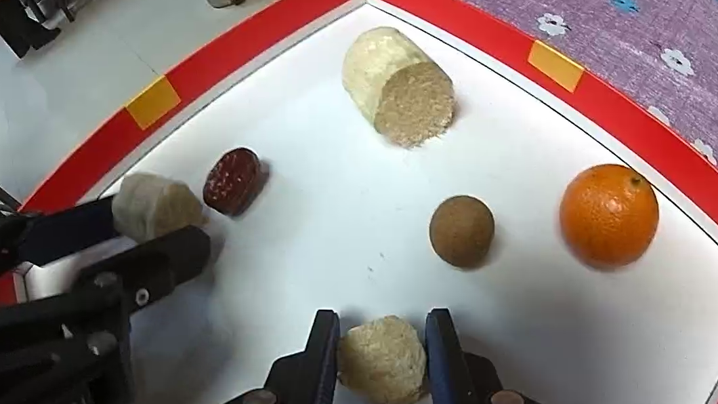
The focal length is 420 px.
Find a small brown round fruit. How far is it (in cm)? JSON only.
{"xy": [460, 226], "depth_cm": 12.3}
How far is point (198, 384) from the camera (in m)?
0.13
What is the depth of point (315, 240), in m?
0.15
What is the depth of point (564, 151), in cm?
15.6
